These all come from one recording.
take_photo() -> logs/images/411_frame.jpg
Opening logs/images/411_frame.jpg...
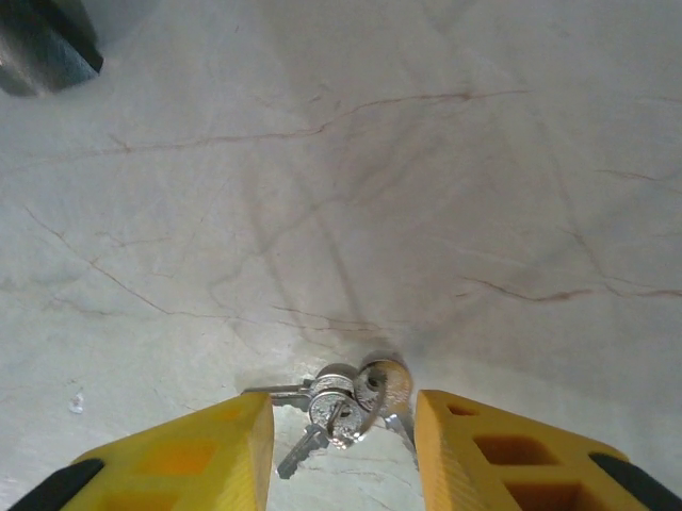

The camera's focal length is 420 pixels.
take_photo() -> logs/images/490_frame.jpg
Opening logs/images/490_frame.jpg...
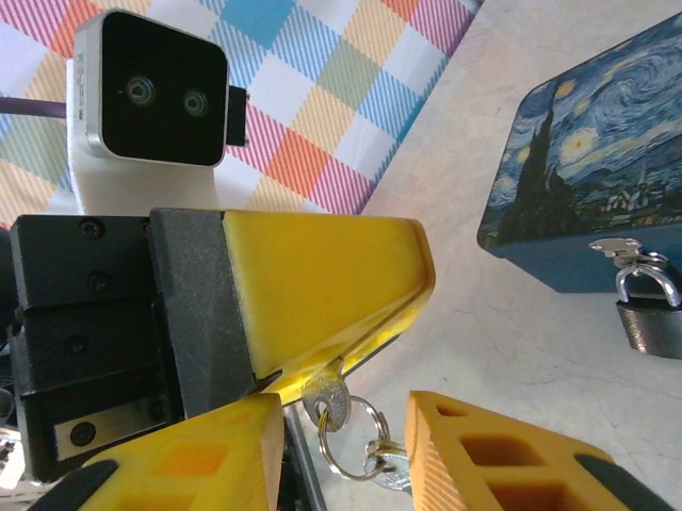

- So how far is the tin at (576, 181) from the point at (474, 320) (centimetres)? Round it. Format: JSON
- {"estimate_cm": 16}
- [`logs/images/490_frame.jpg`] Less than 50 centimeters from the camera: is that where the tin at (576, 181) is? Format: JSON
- {"estimate": true}
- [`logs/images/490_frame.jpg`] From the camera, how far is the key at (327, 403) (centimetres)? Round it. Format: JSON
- {"estimate_cm": 10}
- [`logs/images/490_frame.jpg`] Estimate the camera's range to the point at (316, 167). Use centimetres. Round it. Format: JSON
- {"estimate_cm": 74}
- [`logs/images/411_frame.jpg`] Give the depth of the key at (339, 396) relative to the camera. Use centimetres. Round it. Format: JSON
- {"estimate_cm": 12}
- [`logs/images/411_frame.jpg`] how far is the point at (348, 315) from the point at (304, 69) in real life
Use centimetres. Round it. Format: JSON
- {"estimate_cm": 7}
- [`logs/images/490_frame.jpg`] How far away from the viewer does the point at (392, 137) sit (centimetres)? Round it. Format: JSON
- {"estimate_cm": 76}
